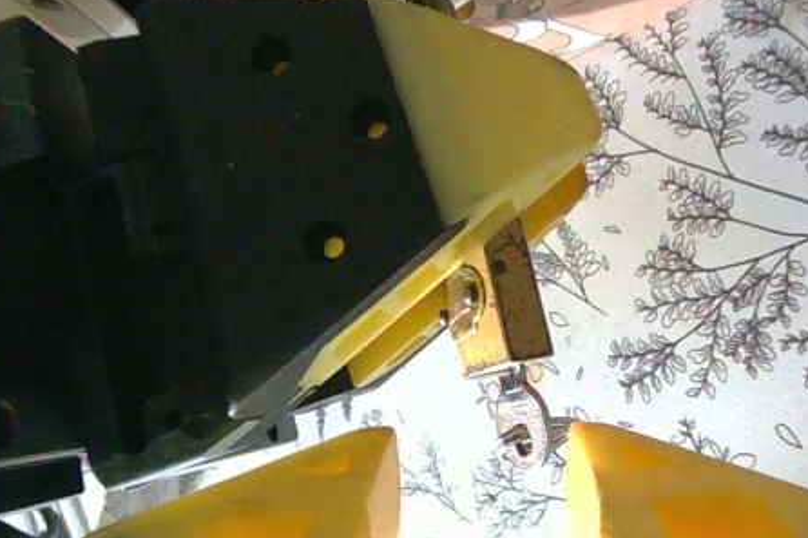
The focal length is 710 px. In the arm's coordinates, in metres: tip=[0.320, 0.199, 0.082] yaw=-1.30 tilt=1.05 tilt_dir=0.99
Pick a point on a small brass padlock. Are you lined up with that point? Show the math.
Small brass padlock: at (502, 301)
Where the gripper would land if lowered straight down: (749, 433)
Offset right in the picture ≈ -0.008 m
Offset up in the picture ≈ 0.022 m
Picture right, in the arm's axes = (cos(yaw), sin(yaw)) = (cos(-1.30), sin(-1.30)) = (0.267, -0.964)
Picture up, in the arm's axes = (-sin(yaw), cos(yaw)) = (0.964, 0.267)
Move = offset right * picture right + offset up * picture up = -0.008 * (0.267, -0.964) + 0.022 * (0.964, 0.267) = (0.019, 0.014) m
Target = tip + move = (0.320, 0.199) + (0.019, 0.014) = (0.339, 0.213) m
Distance to move = sqrt(0.019^2 + 0.014^2) = 0.024 m
Lined up (within 0.02 m)? 0.024 >= 0.02, so no
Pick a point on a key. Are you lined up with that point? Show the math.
Key: at (519, 413)
Where the gripper would land if lowered straight down: (749, 433)
Offset right in the picture ≈ -0.063 m
Offset up in the picture ≈ 0.003 m
Picture right, in the arm's axes = (cos(yaw), sin(yaw)) = (cos(-1.30), sin(-1.30)) = (0.267, -0.964)
Picture up, in the arm's axes = (-sin(yaw), cos(yaw)) = (0.964, 0.267)
Move = offset right * picture right + offset up * picture up = -0.063 * (0.267, -0.964) + 0.003 * (0.964, 0.267) = (-0.014, 0.062) m
Target = tip + move = (0.320, 0.199) + (-0.014, 0.062) = (0.306, 0.261) m
Distance to move = sqrt((-0.014)^2 + 0.062^2) = 0.064 m
Lined up (within 0.02 m)? 0.064 >= 0.02, so no
